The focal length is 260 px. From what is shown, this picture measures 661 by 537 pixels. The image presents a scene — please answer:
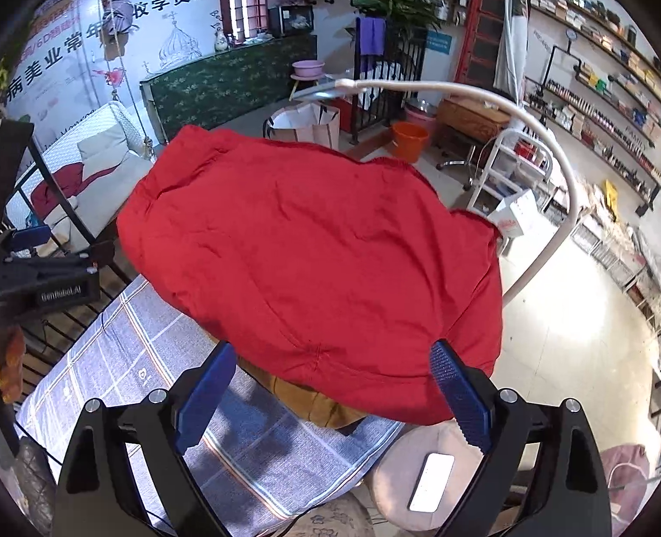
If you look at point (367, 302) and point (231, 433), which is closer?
point (367, 302)

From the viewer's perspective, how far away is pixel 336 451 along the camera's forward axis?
13.55 inches

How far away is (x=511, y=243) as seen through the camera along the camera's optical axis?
55.78 inches

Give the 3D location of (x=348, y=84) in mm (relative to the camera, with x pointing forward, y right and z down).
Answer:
(303, 26, -261)

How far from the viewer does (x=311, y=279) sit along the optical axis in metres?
0.202

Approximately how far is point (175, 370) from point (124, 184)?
120.5cm

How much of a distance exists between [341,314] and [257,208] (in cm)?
13.0

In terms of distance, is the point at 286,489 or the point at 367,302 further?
the point at 286,489

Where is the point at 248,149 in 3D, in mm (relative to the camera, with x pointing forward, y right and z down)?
(297, -104, -152)

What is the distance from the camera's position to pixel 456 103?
1327mm

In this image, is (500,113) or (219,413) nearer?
(219,413)

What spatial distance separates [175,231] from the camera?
258 mm

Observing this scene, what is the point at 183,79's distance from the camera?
4.708 ft

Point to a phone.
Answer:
(432, 482)

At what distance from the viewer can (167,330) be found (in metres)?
0.460

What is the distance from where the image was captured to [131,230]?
0.287 m

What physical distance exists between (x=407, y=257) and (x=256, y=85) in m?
2.585

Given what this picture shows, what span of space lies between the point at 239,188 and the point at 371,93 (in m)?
1.744
